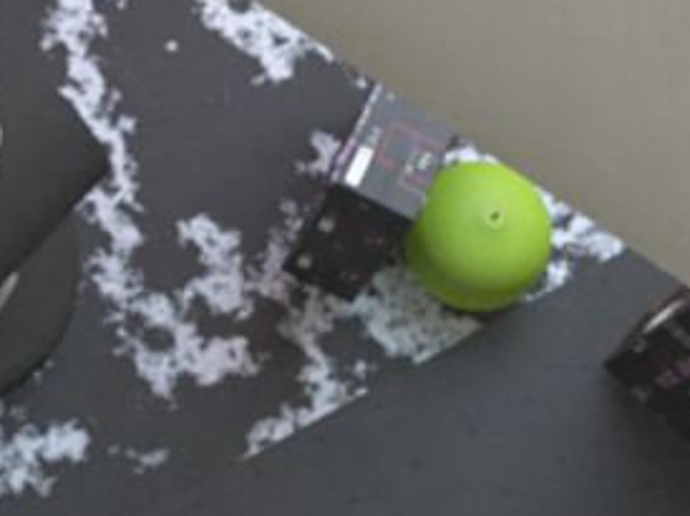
[request] Can you tell if the box at pixel column 368, row 195 is closer to the camera than pixel column 595, row 260? Answer yes or no.
[reply] Yes.
[request] How far off is pixel column 333, row 240 from whoever took this picture? A rough figure will do. Spell it out.
[reply] Eight hundred forty-seven millimetres.
[request] Given 500 millimetres, is pixel column 414, row 252 nearer the camera than that? Answer yes or no.
[reply] No.
